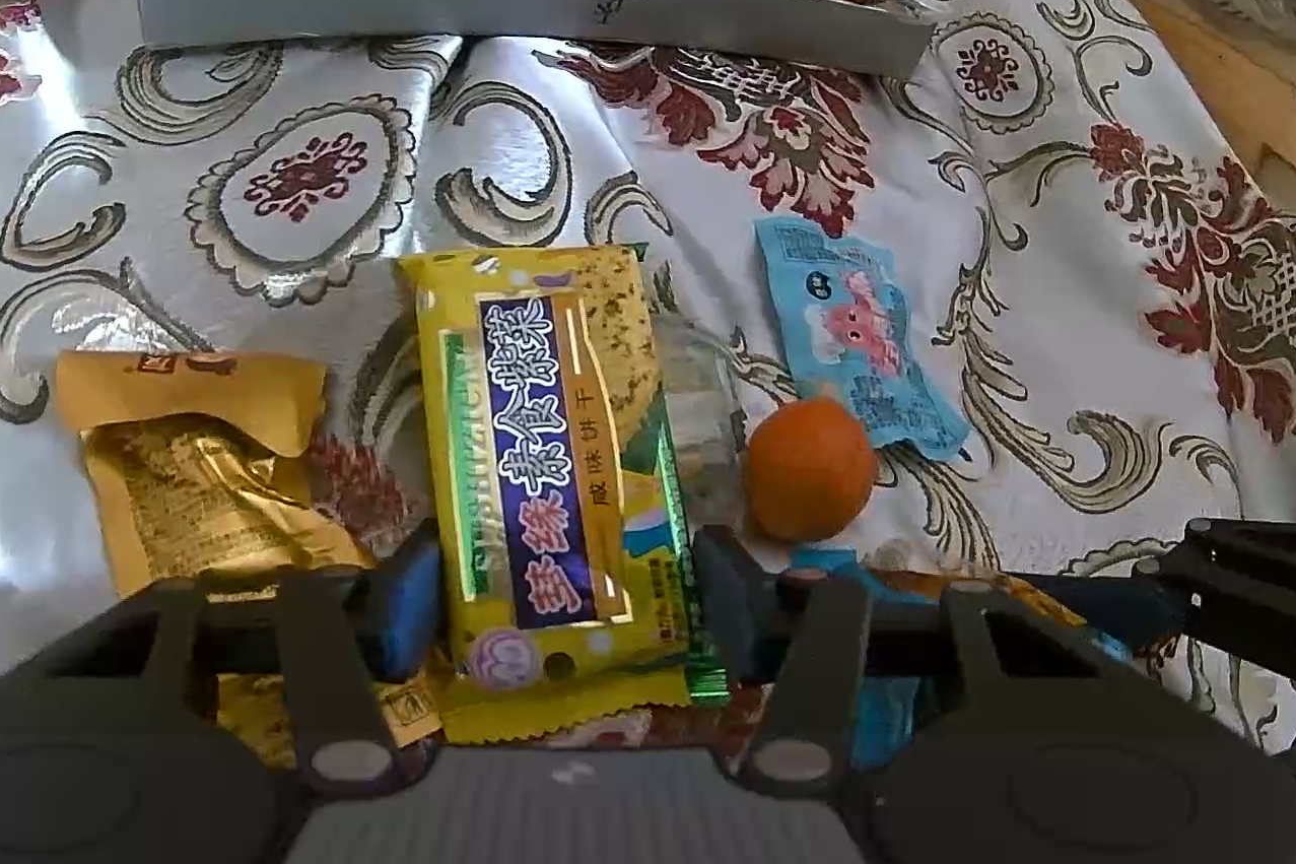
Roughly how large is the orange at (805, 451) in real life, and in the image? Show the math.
Real span: about 3.6 cm
Opposite edges: (795, 401), (823, 539)
Apparent span = sqrt((823 - 795)^2 + (539 - 401)^2) = 141 px
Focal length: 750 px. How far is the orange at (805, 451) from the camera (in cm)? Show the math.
Distance from the camera = focal length * real span / apparent span = 750 * 3.6 / 141 = 19.1 cm
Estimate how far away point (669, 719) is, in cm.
13.2
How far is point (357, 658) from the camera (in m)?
0.078
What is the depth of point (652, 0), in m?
0.261
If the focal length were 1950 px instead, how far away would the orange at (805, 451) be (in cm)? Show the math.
Distance from the camera = focal length * real span / apparent span = 1950 * 3.6 / 141 = 49.8 cm
